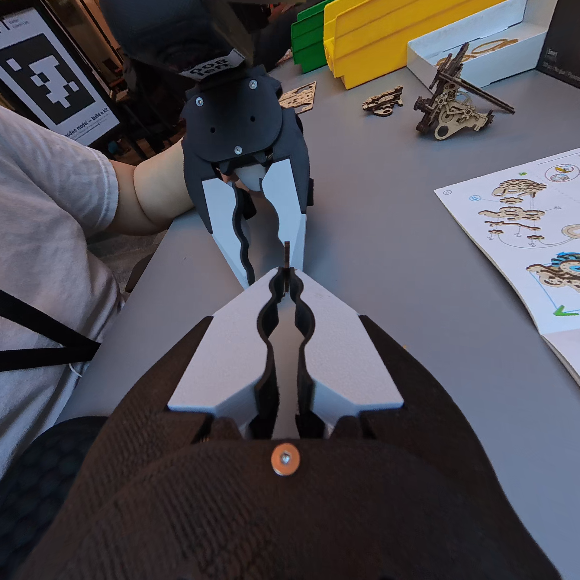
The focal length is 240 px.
1. Is the thin wooden strip at [286, 251] nearer than 40 cm to the camera or not? (Y/N)
Y.
2. Can you tell if pixel [237, 114] is more than 10 cm away from the camera? (Y/N)
Y.
3. Using depth, how far is the thin wooden strip at [286, 251] from pixel [178, 370]? In cm, please.
12.9 cm.
4. distance from camera to pixel [558, 42]? In cm, please.
25.8 cm.
5. Please tell me the depth of pixel [165, 47] as seen from the camera. In cm, please.
10.6 cm.
6. Guess how far pixel [75, 470] is from the lens. In cm, please.
16.0 cm.
7. is pixel [446, 250] closer than 10 cm to the camera
(Y/N)
N.
8. Which one is deeper in the image, pixel [178, 370] or pixel [30, 407]?
Pixel [30, 407].
